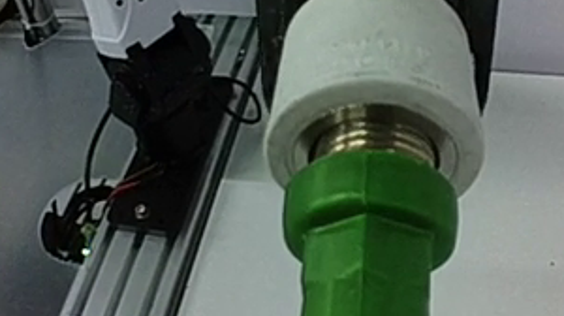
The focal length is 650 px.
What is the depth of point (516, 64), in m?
0.716
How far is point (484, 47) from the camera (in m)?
0.133
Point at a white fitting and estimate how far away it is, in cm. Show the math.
Location: (373, 40)
Edge pixels: (280, 69), (473, 77)
Size in the image = sqrt((473 - 280)^2 + (77 - 69)^2) = 193 px
Real size: about 3.3 cm
Depth = focal length * real size / size in the image = 650 * 3.3 / 193 = 11.1 cm
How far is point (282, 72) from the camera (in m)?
0.112
